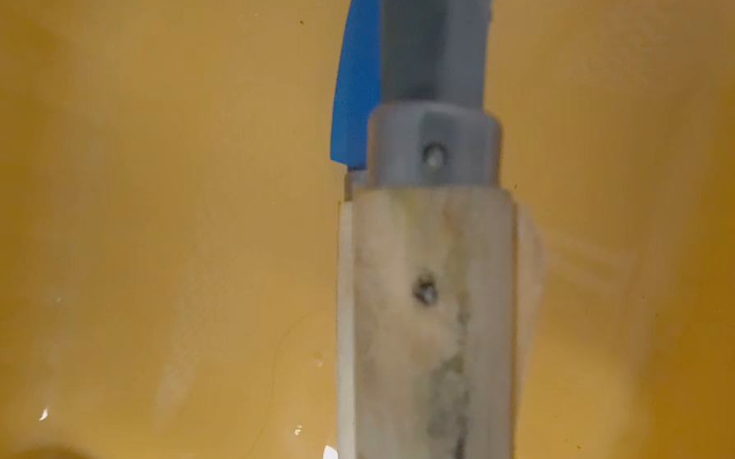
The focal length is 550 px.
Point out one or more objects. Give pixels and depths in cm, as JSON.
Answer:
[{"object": "sickle", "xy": [431, 379], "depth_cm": 6.0}]

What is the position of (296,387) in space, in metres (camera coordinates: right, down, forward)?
(-0.024, 0.051, 0.183)

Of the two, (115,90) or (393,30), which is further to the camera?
(115,90)

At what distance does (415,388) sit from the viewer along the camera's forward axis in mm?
61

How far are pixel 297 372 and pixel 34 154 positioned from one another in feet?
0.389

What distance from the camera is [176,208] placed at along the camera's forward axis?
0.645ft

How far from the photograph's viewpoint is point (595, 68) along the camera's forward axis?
168 millimetres

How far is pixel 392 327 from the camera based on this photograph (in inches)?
2.43

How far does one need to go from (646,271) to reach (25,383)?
22.0cm

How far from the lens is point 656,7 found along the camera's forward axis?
166 mm

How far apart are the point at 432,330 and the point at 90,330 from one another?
0.179 m

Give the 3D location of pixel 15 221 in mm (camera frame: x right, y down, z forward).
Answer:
(-125, -1, 202)

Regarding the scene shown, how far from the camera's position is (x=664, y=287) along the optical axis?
0.161 metres

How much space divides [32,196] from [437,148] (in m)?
0.190

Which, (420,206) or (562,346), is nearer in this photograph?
(420,206)

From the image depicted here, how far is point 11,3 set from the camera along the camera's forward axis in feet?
0.646

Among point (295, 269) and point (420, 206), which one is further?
point (295, 269)

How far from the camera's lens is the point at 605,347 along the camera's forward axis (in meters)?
0.164
